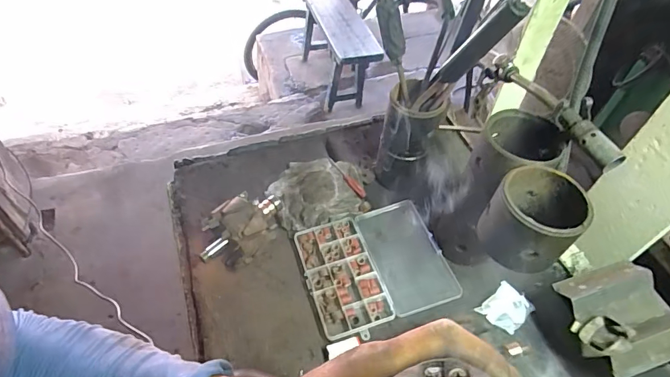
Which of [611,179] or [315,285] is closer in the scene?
[315,285]

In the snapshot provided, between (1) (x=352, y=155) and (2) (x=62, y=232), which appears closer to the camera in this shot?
(1) (x=352, y=155)

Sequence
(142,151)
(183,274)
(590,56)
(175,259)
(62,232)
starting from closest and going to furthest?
(590,56) → (183,274) → (62,232) → (175,259) → (142,151)

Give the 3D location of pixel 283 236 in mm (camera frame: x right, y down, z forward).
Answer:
(-82, 75, 675)

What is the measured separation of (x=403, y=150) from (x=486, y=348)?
0.473 meters

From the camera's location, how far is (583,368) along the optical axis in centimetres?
55.8

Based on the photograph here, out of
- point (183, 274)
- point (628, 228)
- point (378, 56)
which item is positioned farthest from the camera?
point (378, 56)

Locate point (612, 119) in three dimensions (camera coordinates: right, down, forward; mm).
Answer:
(1108, -274, 1754)

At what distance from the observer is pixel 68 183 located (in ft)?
5.687

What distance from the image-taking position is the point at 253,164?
2.430 ft

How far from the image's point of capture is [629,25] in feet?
5.272

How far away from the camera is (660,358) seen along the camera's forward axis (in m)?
0.490

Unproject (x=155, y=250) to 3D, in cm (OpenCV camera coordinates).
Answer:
(-77.7, 26.6, 181.1)

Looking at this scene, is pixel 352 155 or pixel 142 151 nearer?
pixel 352 155

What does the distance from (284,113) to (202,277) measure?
6.477ft

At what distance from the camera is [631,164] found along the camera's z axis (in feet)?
2.270

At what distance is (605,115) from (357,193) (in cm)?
152.9

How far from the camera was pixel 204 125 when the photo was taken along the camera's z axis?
2.397 metres

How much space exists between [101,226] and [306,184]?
4.408 feet

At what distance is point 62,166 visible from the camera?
7.251ft

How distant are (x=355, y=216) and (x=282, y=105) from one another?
6.455ft

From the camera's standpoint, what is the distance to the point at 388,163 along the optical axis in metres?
0.696

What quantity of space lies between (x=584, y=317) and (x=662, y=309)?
0.319 ft
